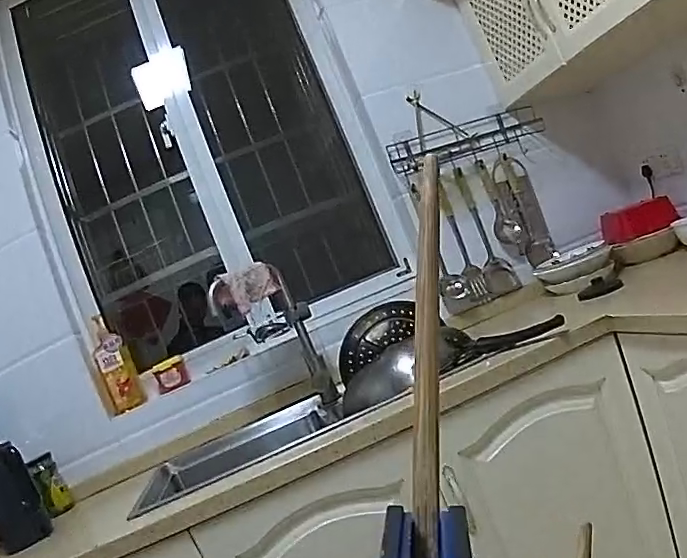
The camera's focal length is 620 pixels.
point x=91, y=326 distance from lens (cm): 154.4
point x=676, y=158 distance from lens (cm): 147.7
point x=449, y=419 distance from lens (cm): 103.3
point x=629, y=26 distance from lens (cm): 111.7
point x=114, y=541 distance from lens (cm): 93.0
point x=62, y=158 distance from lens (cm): 160.8
